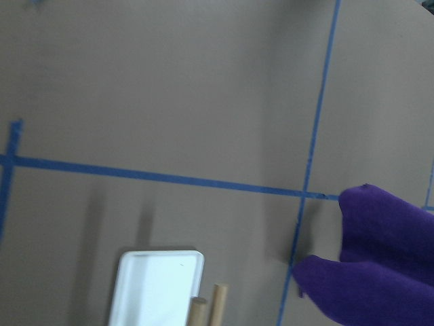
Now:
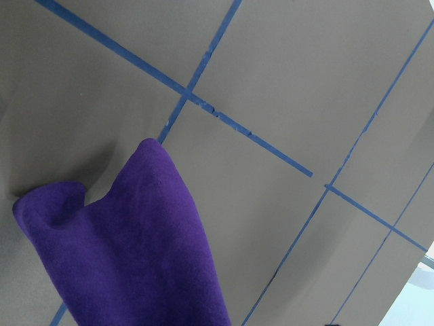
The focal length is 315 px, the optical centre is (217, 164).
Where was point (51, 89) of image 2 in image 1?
[227, 236]
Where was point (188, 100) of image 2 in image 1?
[306, 198]
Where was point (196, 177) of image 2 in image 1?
[327, 250]
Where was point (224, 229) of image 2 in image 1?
hidden
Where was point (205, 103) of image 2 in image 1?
[317, 194]
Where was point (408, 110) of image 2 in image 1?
out of view
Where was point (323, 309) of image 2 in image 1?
out of view
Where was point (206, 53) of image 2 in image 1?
[308, 160]
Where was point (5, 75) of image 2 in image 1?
[202, 241]
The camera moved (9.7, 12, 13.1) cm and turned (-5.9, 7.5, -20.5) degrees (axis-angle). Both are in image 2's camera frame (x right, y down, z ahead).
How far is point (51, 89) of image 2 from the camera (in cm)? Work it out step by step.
Match in image 1: (227, 236)
Lens distortion: small
Without the rotation = (227, 236) rotated by (5.9, -7.5, 20.5) degrees = (167, 195)
Disparity in x = 167 − 51 = 116 px
Pixels from centre = 167 − 217 = -50 px
Depth = (focal length × move right − pixels from centre × move ahead) ÷ disparity = (315 × 9.7 − (-50) × 13.1) ÷ 116 = (3055.5 − (-655)) ÷ 116 = 3710.5 ÷ 116 = 32.0 cm
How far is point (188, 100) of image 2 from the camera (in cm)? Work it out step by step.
Match in image 1: (306, 198)
Lens distortion: small
Without the rotation = (306, 198) rotated by (5.9, -7.5, 20.5) degrees = (252, 186)
Disparity in y = 186 − 100 = 86 px
Pixels from centre = 186 − 164 = 22 px
Depth = (focal length × move down − pixels from centre × move ahead) ÷ disparity = (315 × 12 − 22 × 13.1) ÷ 86 = (3780 − 288.2) ÷ 86 = 3491.8 ÷ 86 = 40.6 cm
